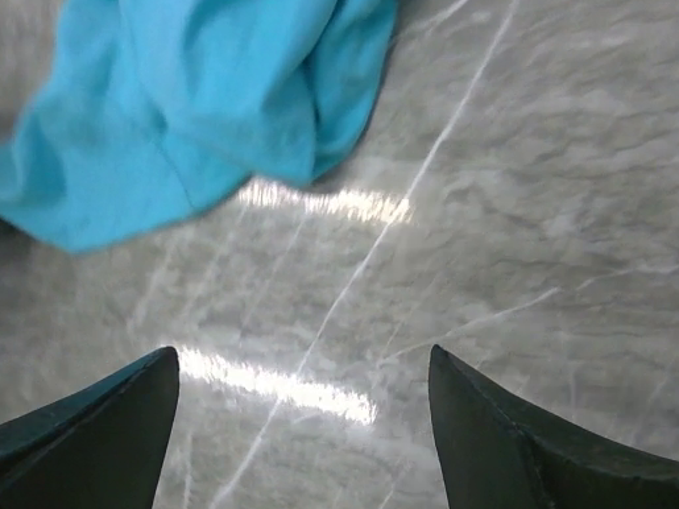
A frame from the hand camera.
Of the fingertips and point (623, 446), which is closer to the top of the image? the fingertips
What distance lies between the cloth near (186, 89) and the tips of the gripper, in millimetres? approx. 156 millimetres
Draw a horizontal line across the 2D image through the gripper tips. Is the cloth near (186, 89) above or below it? above
